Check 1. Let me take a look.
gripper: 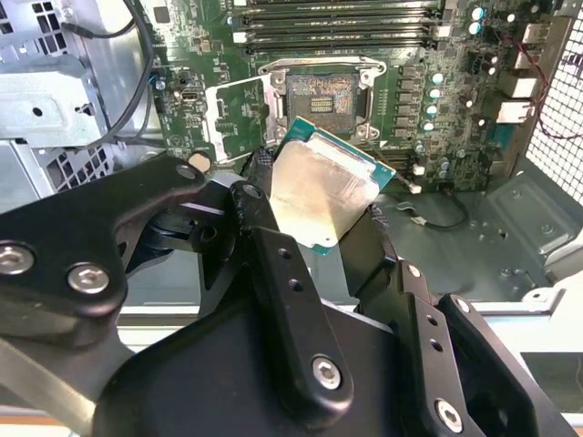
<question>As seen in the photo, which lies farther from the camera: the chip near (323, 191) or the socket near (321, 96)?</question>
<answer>socket</answer>
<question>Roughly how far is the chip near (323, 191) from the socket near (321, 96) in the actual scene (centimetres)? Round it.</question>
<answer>18</answer>
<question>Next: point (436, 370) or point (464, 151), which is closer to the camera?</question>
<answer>point (436, 370)</answer>
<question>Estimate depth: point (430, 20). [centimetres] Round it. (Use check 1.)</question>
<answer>26</answer>
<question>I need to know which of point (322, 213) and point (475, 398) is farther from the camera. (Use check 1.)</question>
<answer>point (322, 213)</answer>
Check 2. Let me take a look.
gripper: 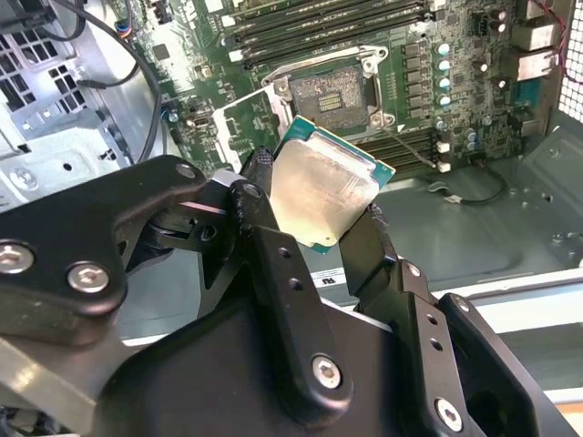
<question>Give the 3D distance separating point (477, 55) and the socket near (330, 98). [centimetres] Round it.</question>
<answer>12</answer>
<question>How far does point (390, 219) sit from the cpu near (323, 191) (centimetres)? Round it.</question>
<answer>19</answer>
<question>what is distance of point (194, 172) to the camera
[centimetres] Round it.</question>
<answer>10</answer>
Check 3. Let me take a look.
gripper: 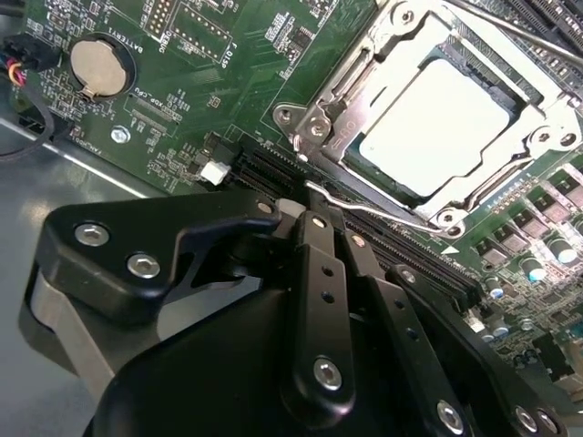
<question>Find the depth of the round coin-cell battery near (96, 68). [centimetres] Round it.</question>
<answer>13</answer>
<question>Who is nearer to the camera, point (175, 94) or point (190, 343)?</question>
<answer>point (190, 343)</answer>
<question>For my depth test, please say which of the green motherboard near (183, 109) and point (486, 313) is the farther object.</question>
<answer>point (486, 313)</answer>
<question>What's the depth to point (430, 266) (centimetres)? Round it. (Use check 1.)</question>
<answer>28</answer>
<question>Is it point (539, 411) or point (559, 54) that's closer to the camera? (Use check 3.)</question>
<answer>point (539, 411)</answer>
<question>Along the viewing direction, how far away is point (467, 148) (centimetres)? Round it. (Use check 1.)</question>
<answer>33</answer>
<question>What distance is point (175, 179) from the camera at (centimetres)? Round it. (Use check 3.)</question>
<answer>16</answer>
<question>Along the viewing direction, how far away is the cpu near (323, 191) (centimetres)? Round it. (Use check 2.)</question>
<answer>14</answer>
